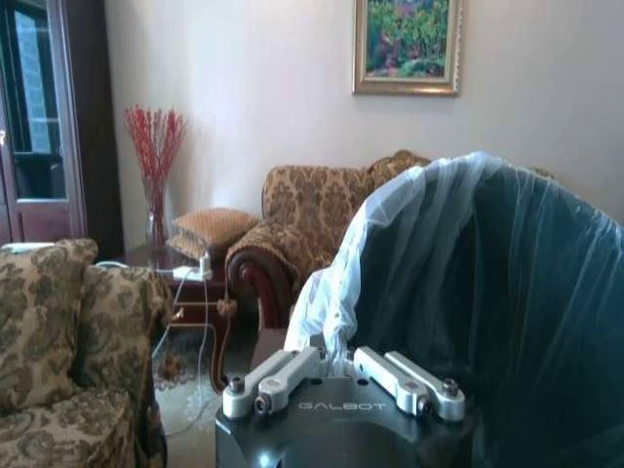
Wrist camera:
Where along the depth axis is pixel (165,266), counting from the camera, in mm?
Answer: 1854 mm
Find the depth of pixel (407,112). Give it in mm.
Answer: 2397 mm
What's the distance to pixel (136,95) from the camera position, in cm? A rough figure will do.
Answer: 233 cm
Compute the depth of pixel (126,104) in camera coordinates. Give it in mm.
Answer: 2335 mm
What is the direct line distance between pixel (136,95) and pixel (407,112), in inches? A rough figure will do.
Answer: 79 in
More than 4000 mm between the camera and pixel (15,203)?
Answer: no
